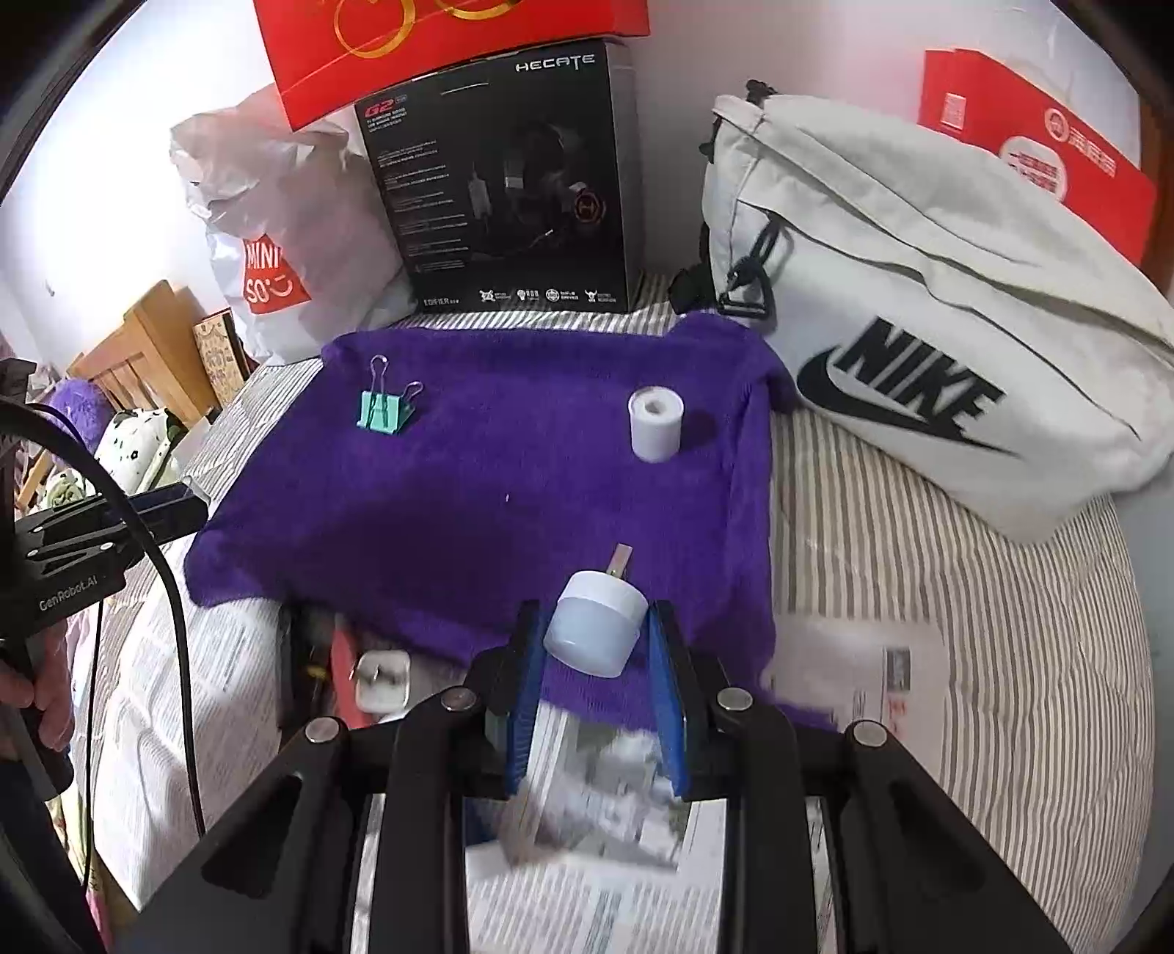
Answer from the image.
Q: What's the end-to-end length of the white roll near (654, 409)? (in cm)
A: roughly 4.2 cm
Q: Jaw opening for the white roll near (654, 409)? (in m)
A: roughly 0.027 m
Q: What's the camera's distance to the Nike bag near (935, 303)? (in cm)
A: roughly 16.4 cm
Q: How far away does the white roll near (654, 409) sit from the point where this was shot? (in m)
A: roughly 0.245 m
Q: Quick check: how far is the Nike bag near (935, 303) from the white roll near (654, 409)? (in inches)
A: roughly 6.7 in
